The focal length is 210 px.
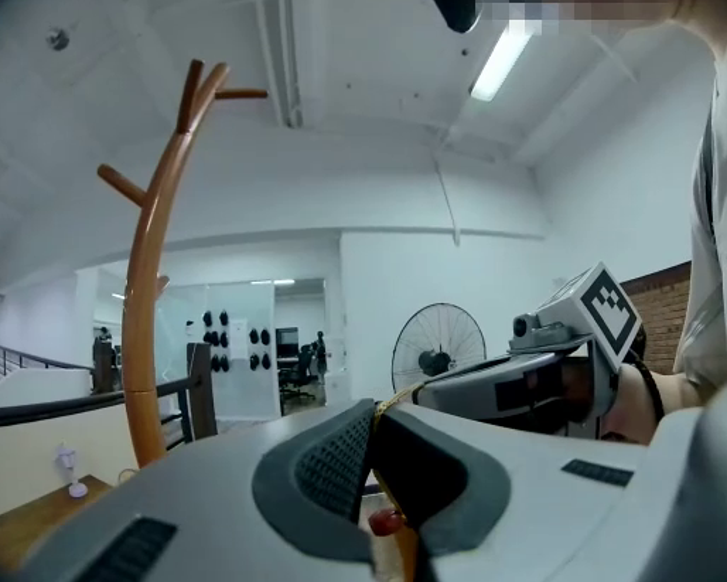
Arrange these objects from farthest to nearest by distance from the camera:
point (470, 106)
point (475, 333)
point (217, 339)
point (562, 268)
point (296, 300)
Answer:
point (296, 300), point (217, 339), point (562, 268), point (470, 106), point (475, 333)

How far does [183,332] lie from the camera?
3201mm

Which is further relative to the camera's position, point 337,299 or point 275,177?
point 337,299

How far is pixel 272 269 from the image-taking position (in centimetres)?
354.4

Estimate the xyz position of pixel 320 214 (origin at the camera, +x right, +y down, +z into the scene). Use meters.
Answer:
(-0.363, -0.642, 1.717)

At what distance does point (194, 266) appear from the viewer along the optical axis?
11.039 feet

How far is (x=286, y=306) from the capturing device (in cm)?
678.1

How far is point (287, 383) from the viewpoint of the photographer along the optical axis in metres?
4.347

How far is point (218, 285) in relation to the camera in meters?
3.471

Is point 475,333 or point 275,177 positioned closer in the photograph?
point 475,333

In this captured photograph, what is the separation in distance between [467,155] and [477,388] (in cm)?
275.3

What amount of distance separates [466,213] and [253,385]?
3.901 meters

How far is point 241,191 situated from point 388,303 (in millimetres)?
1646

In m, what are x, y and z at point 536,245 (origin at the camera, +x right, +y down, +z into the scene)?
(1.935, -0.518, 1.958)

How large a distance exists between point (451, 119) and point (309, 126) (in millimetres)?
1494

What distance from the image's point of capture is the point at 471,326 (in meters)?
1.409

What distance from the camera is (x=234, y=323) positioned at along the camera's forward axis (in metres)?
3.360
